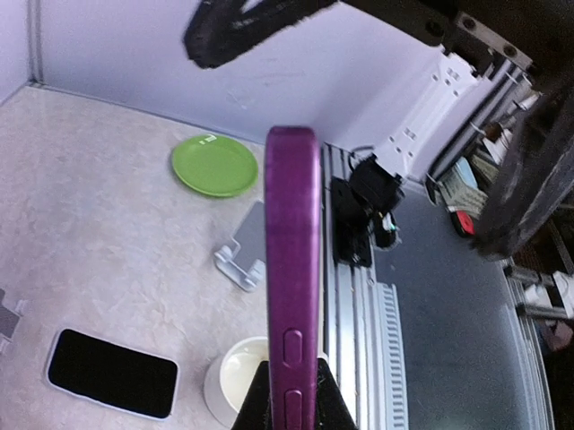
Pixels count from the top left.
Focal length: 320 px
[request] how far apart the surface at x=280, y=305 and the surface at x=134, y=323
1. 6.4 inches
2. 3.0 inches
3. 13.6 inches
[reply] 3.
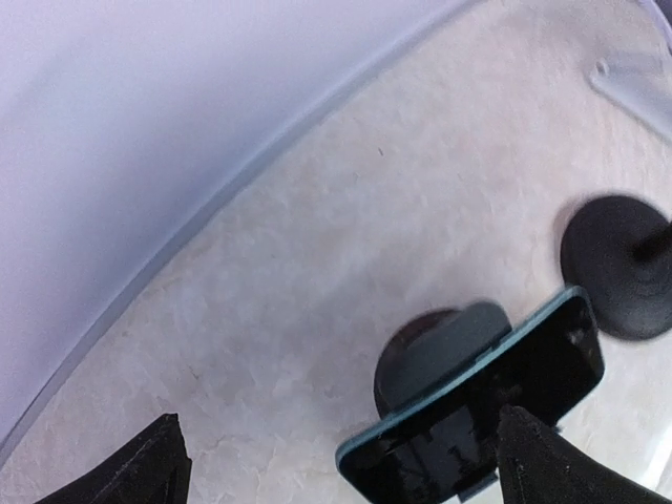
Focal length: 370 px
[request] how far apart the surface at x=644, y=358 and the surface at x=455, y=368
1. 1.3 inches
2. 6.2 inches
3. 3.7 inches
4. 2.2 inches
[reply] 2.
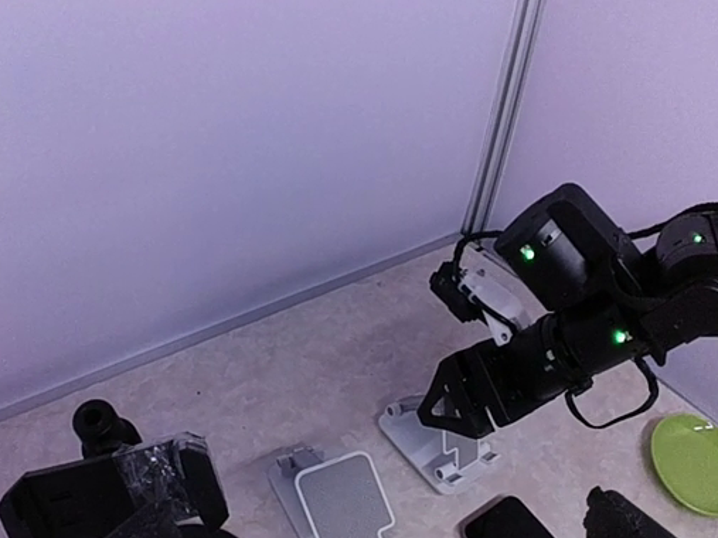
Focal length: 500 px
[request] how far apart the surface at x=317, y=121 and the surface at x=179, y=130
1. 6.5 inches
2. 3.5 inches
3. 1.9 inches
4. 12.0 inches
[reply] 1.
